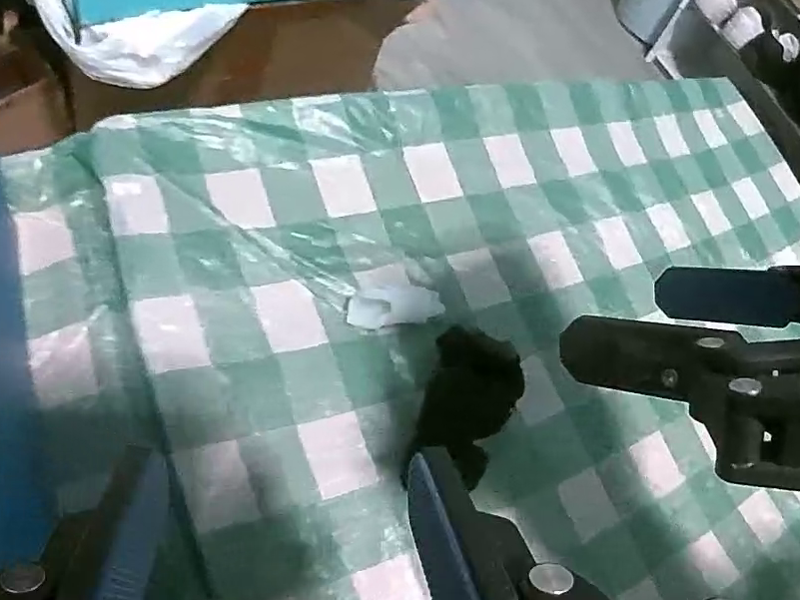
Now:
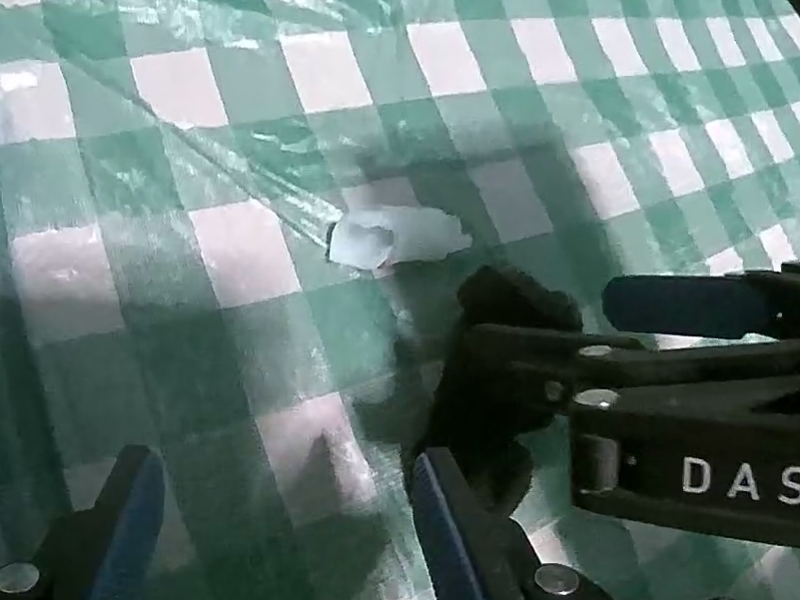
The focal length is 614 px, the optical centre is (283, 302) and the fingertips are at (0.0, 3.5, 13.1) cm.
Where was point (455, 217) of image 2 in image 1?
[434, 291]
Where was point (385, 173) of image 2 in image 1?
[386, 260]
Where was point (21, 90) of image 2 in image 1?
[129, 196]
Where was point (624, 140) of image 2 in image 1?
[573, 228]
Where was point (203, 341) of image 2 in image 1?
[263, 375]
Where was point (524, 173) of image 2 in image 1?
[490, 257]
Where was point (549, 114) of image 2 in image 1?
[512, 211]
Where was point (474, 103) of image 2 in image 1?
[453, 206]
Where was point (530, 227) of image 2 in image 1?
[494, 297]
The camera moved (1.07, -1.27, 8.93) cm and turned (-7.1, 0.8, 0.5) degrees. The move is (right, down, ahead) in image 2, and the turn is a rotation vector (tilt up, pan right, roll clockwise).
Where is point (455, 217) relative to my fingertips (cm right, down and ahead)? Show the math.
Match in image 1: (434, 291)
Lens distortion: small
With the camera's turn undone = (434, 291) rotated by (7.1, -0.8, -0.5) degrees = (426, 213)
Parallax in x = 426 - 455 = -29 px
Pixels from centre = 426 - 283 = 143 px
Depth = (focal length * move right - pixels from centre * move ahead) / parallax = (614 * 1.07 - 143 * 8.93) / (-29) = (656.98 - 1276.99) / (-29) = -620.01 / (-29) = 21.4 cm
Right of the camera ≈ 6.2 cm
Down from the camera ≈ -3.1 cm
From the fingertips = (right, down, depth) - fingertips = (6.2, -3.1, 21.4) - (0.0, 3.5, 13.1) = (6.2, -6.6, 8.3) cm
Between the fingers? no
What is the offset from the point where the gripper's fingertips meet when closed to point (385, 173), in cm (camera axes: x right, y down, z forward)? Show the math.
Match in image 1: (386, 260)
Lens distortion: too large to triangulate
Estimated depth ≈ 22.1 cm
Right of the camera ≈ 3.8 cm
Down from the camera ≈ -4.8 cm
From the fingertips = (right, down, depth) - fingertips = (3.8, -4.8, 22.1) - (0.0, 3.5, 13.1) = (3.8, -8.3, 9.0) cm
Between the fingers? no
